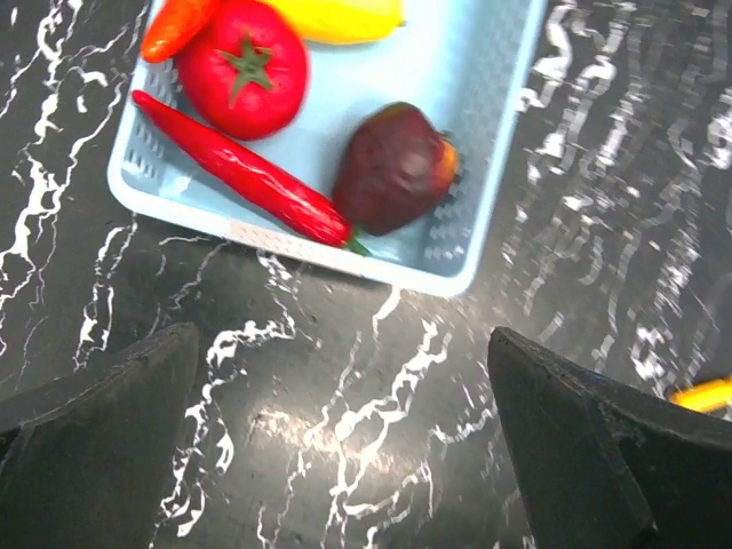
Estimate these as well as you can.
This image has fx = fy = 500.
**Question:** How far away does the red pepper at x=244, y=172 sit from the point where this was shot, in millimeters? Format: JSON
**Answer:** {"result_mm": 304}

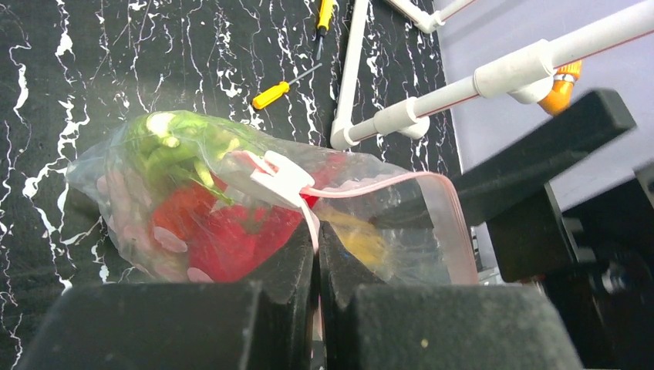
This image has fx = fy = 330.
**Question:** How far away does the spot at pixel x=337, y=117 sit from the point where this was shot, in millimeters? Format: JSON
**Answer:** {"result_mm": 551}

